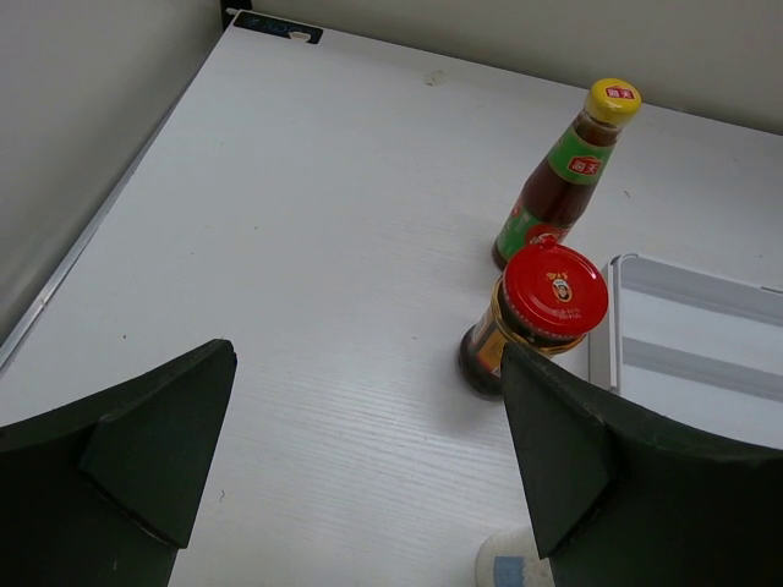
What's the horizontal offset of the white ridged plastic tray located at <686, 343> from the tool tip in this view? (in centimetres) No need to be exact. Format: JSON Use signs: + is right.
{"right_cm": 28}

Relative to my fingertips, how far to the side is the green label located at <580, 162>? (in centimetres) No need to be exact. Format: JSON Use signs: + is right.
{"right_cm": 14}

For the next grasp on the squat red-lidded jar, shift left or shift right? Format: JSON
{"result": "right"}

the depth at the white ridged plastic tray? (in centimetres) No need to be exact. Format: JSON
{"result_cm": 43}

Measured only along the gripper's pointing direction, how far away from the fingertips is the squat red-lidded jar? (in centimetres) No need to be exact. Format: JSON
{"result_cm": 10}

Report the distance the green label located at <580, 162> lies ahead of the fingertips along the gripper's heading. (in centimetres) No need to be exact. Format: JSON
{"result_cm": 21}

